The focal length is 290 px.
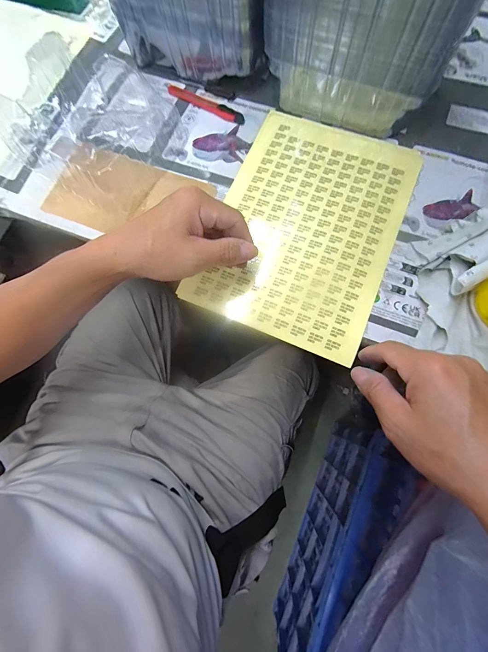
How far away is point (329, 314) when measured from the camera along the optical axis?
0.318 m

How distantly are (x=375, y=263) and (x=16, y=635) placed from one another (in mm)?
402

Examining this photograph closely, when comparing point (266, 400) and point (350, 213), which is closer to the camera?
point (350, 213)

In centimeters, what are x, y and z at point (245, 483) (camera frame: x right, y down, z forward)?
(0.2, 23.4, 42.7)

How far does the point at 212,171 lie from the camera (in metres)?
0.379

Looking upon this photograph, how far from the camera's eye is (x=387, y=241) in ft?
1.113

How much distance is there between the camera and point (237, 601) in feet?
3.050

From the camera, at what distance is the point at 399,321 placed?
317 millimetres

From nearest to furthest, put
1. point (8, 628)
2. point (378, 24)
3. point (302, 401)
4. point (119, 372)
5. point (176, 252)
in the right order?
1. point (8, 628)
2. point (176, 252)
3. point (378, 24)
4. point (119, 372)
5. point (302, 401)

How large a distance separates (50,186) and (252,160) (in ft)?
0.875

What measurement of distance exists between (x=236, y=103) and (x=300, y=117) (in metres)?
0.093

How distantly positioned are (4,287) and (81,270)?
3.52 inches

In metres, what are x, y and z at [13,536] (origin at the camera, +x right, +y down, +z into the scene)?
(-0.168, 0.153, 0.209)

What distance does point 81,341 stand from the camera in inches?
19.18

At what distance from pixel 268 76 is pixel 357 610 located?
72.0cm

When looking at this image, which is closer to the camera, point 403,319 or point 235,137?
point 403,319

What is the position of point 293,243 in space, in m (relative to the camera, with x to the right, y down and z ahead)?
(0.059, -0.098, 0.342)

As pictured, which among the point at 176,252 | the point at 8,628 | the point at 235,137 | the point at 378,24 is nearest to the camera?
the point at 8,628

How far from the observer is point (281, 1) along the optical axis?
28.9 centimetres

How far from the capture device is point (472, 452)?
177 millimetres

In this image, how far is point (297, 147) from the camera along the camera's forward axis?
37.9cm

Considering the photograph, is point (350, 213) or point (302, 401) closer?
point (350, 213)

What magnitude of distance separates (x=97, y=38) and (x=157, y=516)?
67.1 cm
